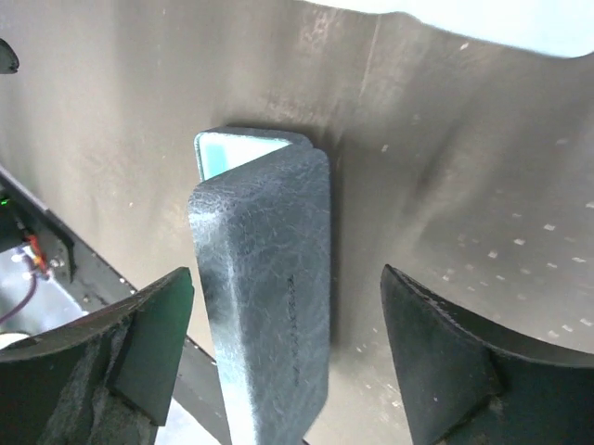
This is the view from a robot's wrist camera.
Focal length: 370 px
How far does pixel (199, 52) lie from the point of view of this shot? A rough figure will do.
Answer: 0.19 meters
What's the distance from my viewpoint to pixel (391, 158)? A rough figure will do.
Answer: 0.16 meters
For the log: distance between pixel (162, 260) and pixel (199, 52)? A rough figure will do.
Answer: 0.18 meters
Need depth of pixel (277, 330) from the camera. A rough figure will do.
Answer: 0.15 meters
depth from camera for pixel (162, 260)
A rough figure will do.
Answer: 0.31 meters
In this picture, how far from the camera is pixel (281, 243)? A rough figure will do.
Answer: 0.14 meters
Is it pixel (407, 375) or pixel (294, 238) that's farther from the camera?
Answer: pixel (294, 238)
